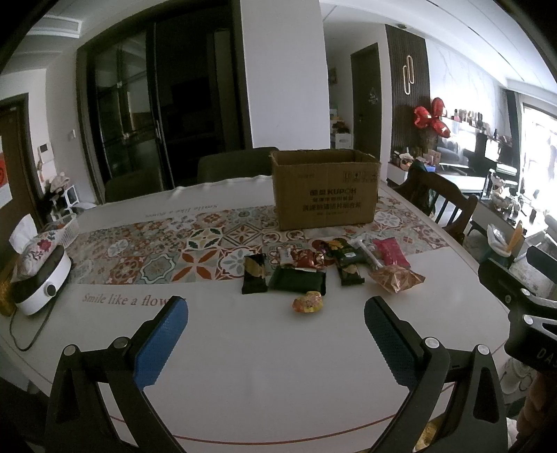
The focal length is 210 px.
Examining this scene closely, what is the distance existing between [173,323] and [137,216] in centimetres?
71.2

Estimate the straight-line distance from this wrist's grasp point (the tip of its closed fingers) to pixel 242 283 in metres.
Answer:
0.232

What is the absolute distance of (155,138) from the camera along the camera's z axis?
1.427 metres

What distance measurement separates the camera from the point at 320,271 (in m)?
0.356

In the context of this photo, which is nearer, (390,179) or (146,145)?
(146,145)

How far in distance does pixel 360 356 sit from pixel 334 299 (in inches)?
3.99

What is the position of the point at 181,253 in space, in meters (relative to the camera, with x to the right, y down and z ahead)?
(-0.208, 0.035, 0.437)

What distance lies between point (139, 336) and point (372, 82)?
3.468m

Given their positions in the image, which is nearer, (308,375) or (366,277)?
(308,375)

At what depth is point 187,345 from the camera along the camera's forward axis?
25.1 cm

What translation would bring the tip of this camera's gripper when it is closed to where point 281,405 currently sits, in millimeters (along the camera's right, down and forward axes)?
(6, 149, 51)

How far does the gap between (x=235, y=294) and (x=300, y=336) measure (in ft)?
0.414

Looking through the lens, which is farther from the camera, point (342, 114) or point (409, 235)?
point (342, 114)

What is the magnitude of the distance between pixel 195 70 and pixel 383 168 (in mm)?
2502

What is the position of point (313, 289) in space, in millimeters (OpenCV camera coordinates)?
(56, 80, 316)

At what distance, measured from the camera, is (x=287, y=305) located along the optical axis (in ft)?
1.003

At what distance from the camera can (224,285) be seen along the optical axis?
350mm

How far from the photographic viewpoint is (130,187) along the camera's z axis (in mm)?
838

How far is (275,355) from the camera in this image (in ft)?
0.783

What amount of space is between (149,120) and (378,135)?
9.117 ft

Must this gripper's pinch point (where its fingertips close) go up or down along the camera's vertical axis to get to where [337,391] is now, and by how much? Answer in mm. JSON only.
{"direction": "down", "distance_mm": 139}

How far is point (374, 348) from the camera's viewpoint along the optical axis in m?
0.228

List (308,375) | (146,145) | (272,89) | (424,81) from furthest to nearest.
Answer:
(424,81)
(146,145)
(272,89)
(308,375)

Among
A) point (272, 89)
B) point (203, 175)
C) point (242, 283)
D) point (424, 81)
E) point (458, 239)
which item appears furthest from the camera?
point (424, 81)

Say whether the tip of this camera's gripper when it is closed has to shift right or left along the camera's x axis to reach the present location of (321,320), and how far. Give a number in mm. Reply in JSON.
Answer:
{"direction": "right", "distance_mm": 64}

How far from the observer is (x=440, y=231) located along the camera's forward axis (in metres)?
0.424

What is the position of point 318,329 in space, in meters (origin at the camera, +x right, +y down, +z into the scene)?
(0.057, 0.124, 0.266)
